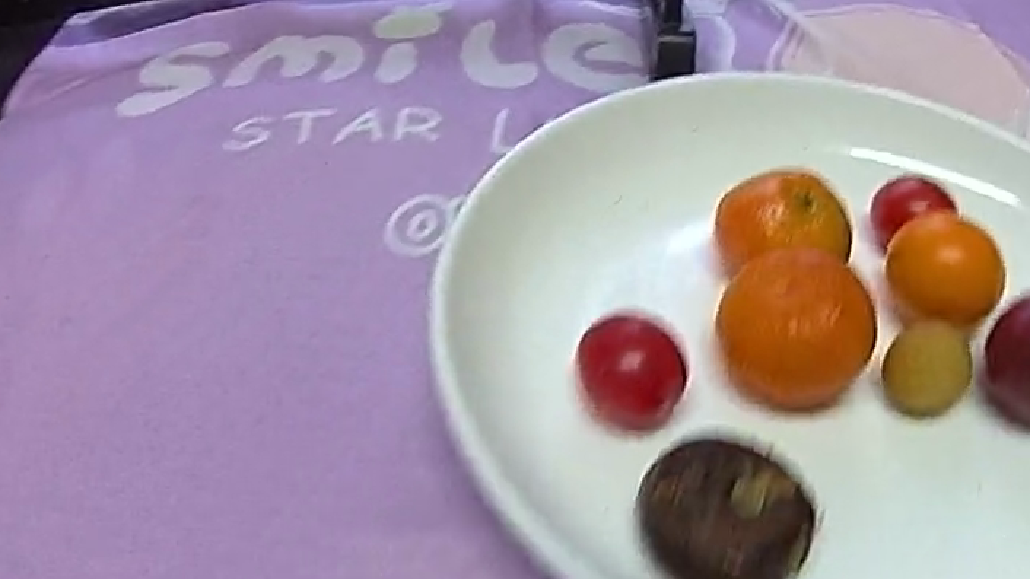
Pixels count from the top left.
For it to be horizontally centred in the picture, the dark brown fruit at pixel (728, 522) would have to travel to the left.
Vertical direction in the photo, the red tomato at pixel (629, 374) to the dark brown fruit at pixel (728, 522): down.
